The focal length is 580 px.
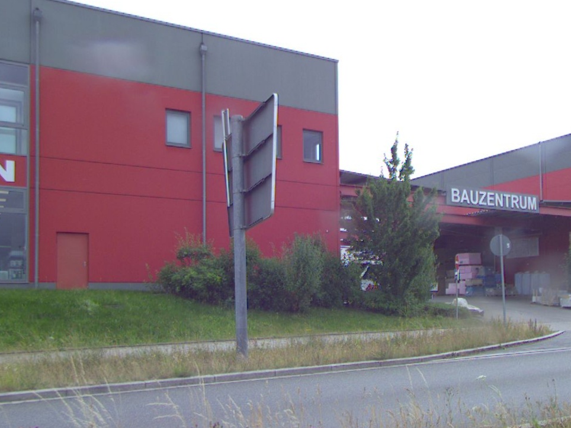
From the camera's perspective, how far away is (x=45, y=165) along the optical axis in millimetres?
22232

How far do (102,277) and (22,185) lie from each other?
14.4 ft

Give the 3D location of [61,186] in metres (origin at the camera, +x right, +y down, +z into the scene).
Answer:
(-8.59, -0.99, 22.43)

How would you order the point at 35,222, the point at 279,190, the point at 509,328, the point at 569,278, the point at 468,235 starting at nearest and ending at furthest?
the point at 509,328
the point at 35,222
the point at 279,190
the point at 569,278
the point at 468,235

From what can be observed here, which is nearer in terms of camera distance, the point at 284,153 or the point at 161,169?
the point at 161,169

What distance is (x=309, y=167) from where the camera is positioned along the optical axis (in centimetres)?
2805

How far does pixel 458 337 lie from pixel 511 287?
34.1 m

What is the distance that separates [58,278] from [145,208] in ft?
14.2

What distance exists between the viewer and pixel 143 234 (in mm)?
23733

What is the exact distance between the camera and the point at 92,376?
27.9 feet

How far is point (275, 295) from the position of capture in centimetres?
2094

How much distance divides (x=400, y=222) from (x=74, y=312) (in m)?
12.0

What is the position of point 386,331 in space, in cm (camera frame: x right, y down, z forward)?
(214, 240, 1223)

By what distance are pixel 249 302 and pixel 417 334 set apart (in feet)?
29.8

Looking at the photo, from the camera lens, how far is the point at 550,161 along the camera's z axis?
43626mm

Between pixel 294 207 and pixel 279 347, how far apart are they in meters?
15.9

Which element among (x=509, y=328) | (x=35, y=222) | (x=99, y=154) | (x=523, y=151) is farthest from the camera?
(x=523, y=151)

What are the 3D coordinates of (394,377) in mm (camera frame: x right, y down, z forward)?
(1678, 2423, 8842)

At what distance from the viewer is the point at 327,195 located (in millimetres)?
28370

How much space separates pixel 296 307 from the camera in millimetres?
20751

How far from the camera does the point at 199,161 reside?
25.4 meters

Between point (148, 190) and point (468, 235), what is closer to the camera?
point (148, 190)

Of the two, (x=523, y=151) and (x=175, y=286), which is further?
(x=523, y=151)
